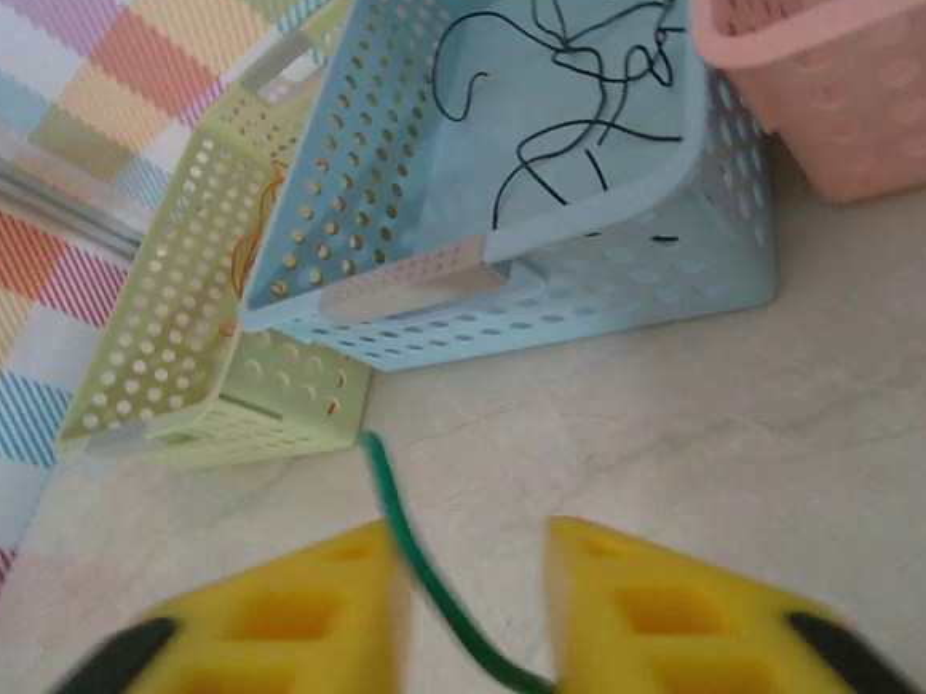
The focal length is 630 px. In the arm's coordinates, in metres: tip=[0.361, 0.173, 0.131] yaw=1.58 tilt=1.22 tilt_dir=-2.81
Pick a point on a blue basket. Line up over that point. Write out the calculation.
Blue basket: pixel (430, 279)
Where the gripper would land: (767, 649)
Error right in the image ≈ -0.044 m
Error up in the image ≈ 0.096 m
Image right, in the arm's axes = (cos(yaw), sin(yaw)) = (cos(1.58), sin(1.58)) = (-0.009, 1.000)
Image up, in the arm's axes = (-sin(yaw), cos(yaw)) = (-1.000, -0.009)
Move = error right × image right + error up × image up = -0.044 × (-0.009, 1.000) + 0.096 × (-1.000, -0.009) = (-0.096, -0.045) m
Goal = tip + move = (0.361, 0.173) + (-0.096, -0.045) = (0.265, 0.128) m
Length of the move = √((-0.096)² + (-0.045)²) = 0.106 m
Lined up already (within 0.02 m)? 0.106 ≥ 0.02, so no
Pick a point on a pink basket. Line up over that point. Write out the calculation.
Pink basket: pixel (845, 31)
Where the gripper would land: (767, 649)
Error right in the image ≈ 0.076 m
Error up in the image ≈ 0.100 m
Image right, in the arm's axes = (cos(yaw), sin(yaw)) = (cos(1.58), sin(1.58)) = (-0.009, 1.000)
Image up, in the arm's axes = (-sin(yaw), cos(yaw)) = (-1.000, -0.009)
Move = error right × image right + error up × image up = 0.076 × (-0.009, 1.000) + 0.100 × (-1.000, -0.009) = (-0.101, 0.075) m
Goal = tip + move = (0.361, 0.173) + (-0.101, 0.075) = (0.260, 0.248) m
Length of the move = √((-0.101)² + 0.075²) = 0.126 m
Lined up already (within 0.02 m)? 0.126 ≥ 0.02, so no
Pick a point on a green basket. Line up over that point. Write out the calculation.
Green basket: pixel (181, 390)
Where the gripper would land: (767, 649)
Error right in the image ≈ -0.349 m
Error up in the image ≈ 0.197 m
Image right, in the arm's axes = (cos(yaw), sin(yaw)) = (cos(1.58), sin(1.58)) = (-0.009, 1.000)
Image up, in the arm's axes = (-sin(yaw), cos(yaw)) = (-1.000, -0.009)
Move = error right × image right + error up × image up = -0.349 × (-0.009, 1.000) + 0.197 × (-1.000, -0.009) = (-0.194, -0.351) m
Goal = tip + move = (0.361, 0.173) + (-0.194, -0.351) = (0.167, -0.178) m
Length of the move = √((-0.194)² + (-0.351)²) = 0.401 m
Lined up already (within 0.02 m)? 0.401 ≥ 0.02, so no
